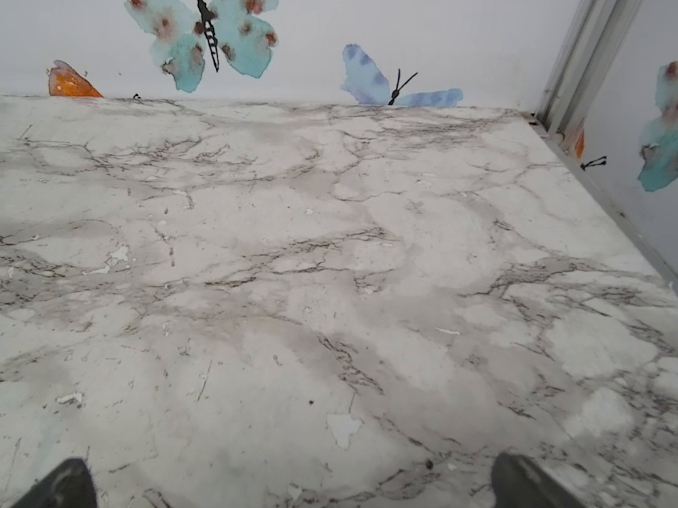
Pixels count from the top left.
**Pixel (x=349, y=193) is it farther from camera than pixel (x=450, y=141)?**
Nope

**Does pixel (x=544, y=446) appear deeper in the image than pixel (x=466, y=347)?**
Nope

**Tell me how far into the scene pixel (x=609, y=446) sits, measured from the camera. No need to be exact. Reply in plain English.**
I'd say 212 millimetres.

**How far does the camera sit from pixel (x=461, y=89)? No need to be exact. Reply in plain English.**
About 474 millimetres from the camera.

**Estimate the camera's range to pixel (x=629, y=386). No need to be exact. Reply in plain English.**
237 millimetres, roughly.

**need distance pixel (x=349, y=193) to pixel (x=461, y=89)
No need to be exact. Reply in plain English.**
I get 227 millimetres.

